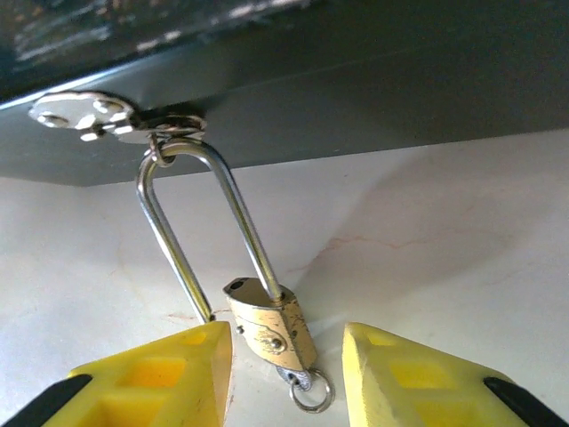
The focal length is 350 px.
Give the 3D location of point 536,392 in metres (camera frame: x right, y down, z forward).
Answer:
(0.071, 0.050, 0.097)

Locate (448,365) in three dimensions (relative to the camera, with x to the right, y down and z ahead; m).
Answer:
(0.033, 0.030, 0.068)

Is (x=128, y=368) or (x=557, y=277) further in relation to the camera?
(x=557, y=277)

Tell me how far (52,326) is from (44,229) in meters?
0.05

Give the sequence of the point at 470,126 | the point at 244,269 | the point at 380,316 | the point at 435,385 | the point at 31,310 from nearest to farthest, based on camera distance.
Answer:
the point at 435,385 → the point at 470,126 → the point at 380,316 → the point at 244,269 → the point at 31,310

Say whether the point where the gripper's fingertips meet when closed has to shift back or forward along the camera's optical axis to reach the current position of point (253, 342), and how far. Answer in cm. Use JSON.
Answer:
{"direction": "forward", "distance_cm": 1.9}

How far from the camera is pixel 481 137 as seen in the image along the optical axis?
0.10 metres

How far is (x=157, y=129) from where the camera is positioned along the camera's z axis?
0.07 meters

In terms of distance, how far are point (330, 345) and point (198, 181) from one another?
8.4 centimetres

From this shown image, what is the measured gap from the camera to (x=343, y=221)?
0.12 meters

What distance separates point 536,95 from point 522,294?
0.06 meters

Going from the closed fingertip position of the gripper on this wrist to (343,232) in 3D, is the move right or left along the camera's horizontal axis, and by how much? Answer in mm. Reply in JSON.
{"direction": "right", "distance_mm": 20}

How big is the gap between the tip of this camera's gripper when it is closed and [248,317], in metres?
0.02

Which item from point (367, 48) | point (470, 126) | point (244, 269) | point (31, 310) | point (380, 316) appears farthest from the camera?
point (31, 310)

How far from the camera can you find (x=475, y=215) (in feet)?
0.34

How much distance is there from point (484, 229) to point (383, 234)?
30 millimetres

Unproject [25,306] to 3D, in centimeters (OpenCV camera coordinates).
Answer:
(-15.0, 5.4, 20.1)

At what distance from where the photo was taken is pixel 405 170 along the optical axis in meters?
0.11

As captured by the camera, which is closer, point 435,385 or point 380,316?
point 435,385

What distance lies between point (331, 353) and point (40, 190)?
185 millimetres

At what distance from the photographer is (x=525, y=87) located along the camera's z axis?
0.07 m

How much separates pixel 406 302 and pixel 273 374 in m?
0.06

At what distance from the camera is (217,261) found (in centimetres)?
14.4

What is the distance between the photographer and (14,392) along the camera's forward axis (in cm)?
20.2

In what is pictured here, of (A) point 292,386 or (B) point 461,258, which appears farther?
(A) point 292,386

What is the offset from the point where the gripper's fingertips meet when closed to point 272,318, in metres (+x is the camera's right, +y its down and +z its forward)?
(-0.004, -0.002, 0.009)

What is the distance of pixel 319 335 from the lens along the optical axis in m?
0.12
